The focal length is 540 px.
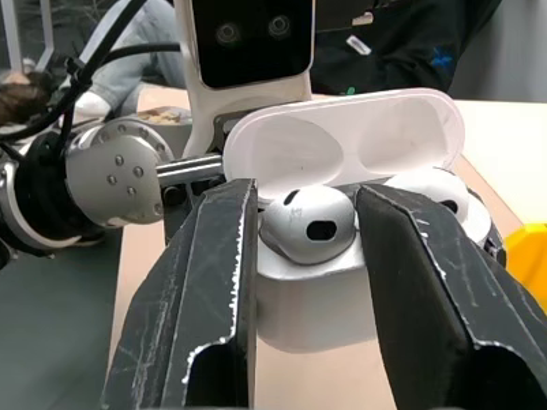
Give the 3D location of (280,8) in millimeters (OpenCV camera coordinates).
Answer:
(2, -64, 170)

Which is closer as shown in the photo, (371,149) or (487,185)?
(371,149)

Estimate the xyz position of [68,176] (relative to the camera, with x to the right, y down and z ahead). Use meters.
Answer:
(-0.109, -0.015, 0.285)

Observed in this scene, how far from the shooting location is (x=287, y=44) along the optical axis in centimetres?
17.9

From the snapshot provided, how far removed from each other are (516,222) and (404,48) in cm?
53.4

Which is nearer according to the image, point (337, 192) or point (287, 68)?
point (337, 192)

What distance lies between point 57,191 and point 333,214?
8.80 inches

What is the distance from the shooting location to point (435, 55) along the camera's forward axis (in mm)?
950

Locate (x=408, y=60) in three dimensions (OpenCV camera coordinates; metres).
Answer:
(0.239, -0.256, 0.938)

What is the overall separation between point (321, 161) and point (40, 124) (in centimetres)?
20.0

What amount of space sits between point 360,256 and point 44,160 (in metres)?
0.232

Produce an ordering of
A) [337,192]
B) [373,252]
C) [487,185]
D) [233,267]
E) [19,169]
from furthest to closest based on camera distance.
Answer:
[487,185], [19,169], [337,192], [373,252], [233,267]

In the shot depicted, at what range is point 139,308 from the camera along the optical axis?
0.064 metres

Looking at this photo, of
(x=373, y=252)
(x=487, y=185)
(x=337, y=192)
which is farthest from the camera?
(x=487, y=185)

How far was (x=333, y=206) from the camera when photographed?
0.110 meters

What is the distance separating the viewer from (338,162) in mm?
131

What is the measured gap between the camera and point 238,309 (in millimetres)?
62

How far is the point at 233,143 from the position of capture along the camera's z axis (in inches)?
5.15

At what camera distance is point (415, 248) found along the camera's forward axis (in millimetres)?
72

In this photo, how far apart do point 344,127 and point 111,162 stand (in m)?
0.170

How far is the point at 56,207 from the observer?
297 mm

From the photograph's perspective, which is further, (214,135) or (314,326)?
(214,135)

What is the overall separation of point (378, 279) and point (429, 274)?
0.058ft
